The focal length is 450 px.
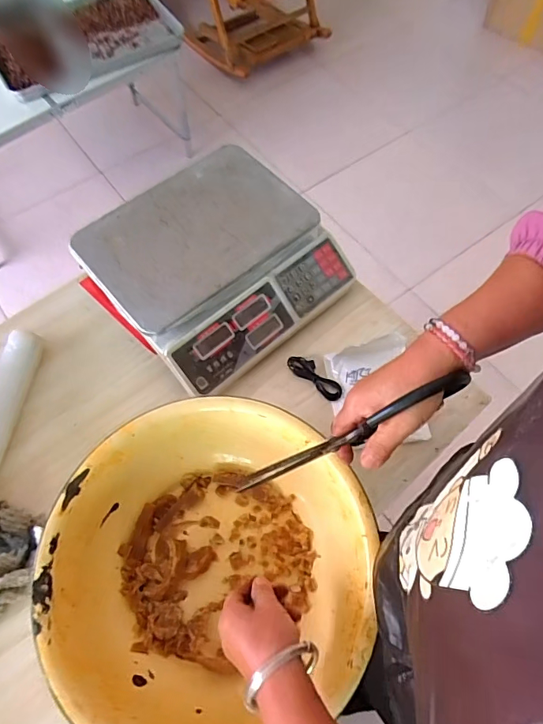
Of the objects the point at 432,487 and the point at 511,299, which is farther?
the point at 432,487

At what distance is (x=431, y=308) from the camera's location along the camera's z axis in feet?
5.136

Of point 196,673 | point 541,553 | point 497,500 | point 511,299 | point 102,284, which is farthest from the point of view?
point 102,284

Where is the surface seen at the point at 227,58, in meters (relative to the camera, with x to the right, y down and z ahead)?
(-0.201, -1.376, 2.014)

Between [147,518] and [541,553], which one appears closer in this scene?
[541,553]

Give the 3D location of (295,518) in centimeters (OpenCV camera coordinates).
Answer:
(3.1, 20.2, 58.1)

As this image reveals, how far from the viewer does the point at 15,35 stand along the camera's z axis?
1407 mm

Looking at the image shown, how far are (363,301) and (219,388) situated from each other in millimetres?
276

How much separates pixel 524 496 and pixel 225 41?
227.5 cm

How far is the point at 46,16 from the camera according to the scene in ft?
4.630

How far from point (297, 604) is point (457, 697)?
34.7cm

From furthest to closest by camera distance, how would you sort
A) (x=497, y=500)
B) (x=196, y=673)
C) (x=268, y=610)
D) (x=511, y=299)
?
(x=196, y=673) > (x=268, y=610) > (x=511, y=299) > (x=497, y=500)

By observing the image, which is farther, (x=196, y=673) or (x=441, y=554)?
(x=196, y=673)

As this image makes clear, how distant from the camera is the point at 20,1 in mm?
1344

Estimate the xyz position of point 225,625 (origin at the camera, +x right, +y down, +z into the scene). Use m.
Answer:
(-0.044, 0.247, 0.422)

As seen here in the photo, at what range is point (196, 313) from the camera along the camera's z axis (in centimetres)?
61.5

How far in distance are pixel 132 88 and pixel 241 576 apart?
2.021 meters

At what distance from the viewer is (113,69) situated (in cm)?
137.4

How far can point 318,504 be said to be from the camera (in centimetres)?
56.1

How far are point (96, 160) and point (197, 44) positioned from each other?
2.621 ft

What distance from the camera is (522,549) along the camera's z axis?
222 mm

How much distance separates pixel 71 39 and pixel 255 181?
1.293 m

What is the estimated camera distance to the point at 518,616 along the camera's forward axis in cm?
20.2
